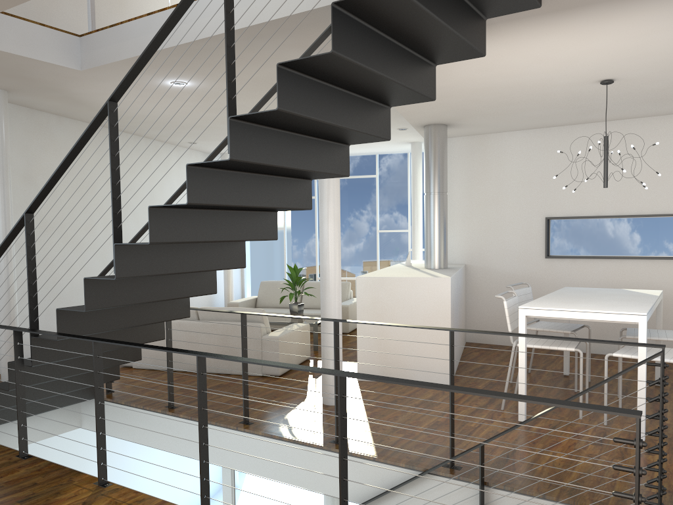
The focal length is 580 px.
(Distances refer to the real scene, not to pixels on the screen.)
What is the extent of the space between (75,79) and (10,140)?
1.22 meters

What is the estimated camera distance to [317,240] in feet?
30.9

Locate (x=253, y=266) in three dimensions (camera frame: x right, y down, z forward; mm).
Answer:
(-1394, -19, 9768)

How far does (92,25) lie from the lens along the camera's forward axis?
4265mm

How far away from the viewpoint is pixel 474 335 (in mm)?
6243

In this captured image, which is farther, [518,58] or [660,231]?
[660,231]

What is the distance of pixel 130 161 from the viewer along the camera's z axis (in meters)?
6.90

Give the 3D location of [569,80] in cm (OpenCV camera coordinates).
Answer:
(157, -126, 392)

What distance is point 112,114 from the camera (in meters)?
2.71

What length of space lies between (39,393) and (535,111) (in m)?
4.34

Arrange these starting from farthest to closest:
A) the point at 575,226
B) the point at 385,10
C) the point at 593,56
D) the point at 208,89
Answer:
the point at 575,226
the point at 208,89
the point at 593,56
the point at 385,10

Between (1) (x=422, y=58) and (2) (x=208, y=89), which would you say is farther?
(2) (x=208, y=89)

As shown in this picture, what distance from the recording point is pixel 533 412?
12.6ft

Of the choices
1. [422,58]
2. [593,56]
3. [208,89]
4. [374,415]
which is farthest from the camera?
[208,89]

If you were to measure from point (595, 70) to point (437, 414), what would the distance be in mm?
2419

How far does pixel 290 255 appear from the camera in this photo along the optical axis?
9.57 metres

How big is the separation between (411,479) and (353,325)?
4.18 meters

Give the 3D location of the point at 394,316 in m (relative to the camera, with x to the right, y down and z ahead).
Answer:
(0.46, 0.39, 4.62)

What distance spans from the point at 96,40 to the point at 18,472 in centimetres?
290

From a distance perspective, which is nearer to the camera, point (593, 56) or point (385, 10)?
point (385, 10)

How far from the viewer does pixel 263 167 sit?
2.58 metres

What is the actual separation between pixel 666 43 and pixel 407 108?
78.1 inches

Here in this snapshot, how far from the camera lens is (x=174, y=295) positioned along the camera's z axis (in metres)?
3.36
